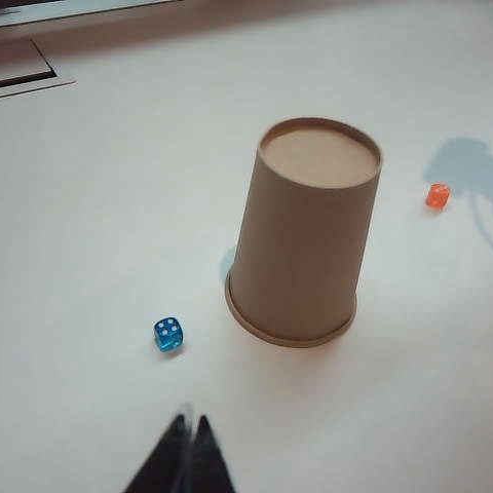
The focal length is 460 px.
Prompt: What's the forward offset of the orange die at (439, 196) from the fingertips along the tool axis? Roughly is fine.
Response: 23 cm from the fingertips.

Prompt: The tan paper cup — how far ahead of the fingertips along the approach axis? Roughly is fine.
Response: 11 cm more.

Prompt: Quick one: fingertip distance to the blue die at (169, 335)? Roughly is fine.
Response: Around 13 cm, I'd say.

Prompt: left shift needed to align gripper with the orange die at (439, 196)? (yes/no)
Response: no

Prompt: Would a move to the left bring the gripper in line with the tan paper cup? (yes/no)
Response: no

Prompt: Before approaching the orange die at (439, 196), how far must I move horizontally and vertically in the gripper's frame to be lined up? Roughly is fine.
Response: Move 14 cm right and 4 cm down.

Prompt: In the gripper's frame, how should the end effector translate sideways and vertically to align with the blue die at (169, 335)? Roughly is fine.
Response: The gripper should go 2 cm left and 7 cm down.

